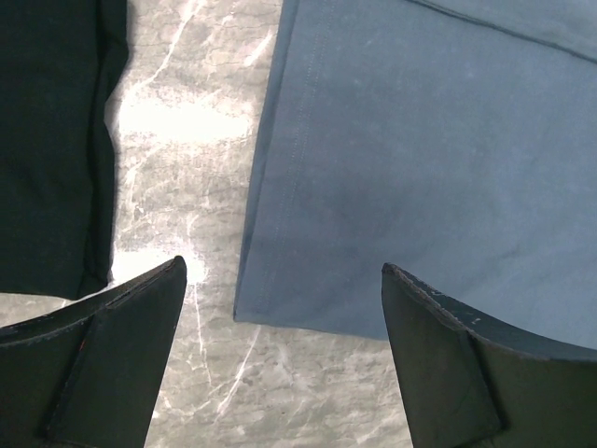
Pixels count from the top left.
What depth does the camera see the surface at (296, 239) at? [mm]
From where the picture was taken, the surface at (296, 239) is about 254 mm away.
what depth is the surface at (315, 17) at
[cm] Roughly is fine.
The surface at (315, 17) has a depth from the camera of 23 cm.
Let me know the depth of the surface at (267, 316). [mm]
The surface at (267, 316) sits 261 mm from the camera.
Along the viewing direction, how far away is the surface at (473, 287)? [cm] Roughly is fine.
From where the picture was taken, the surface at (473, 287) is about 28 cm away.
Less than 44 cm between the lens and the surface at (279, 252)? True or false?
true
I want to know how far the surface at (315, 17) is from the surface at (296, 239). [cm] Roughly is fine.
A straight line from the surface at (315, 17) to the surface at (296, 239) would be 14 cm long.
